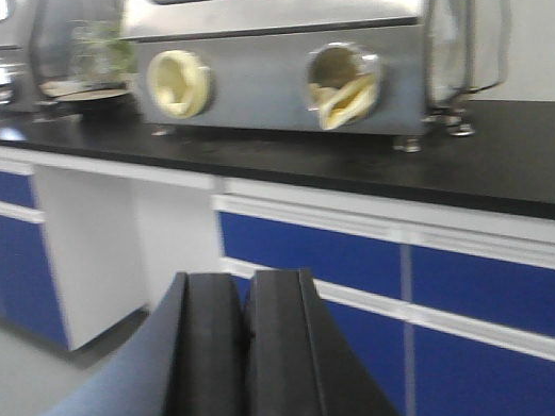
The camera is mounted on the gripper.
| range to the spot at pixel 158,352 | 9.0 centimeters |
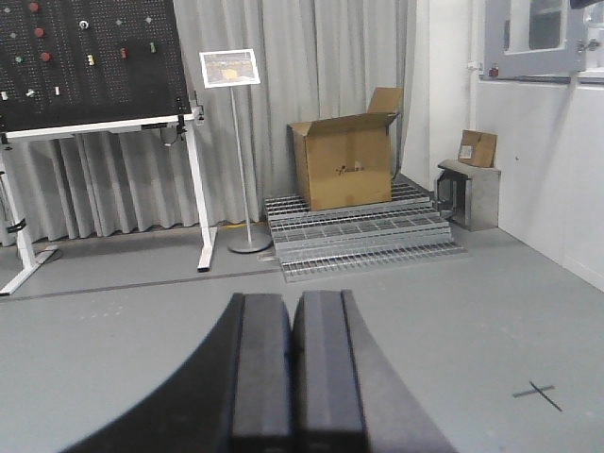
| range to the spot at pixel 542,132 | 232.2 centimeters |
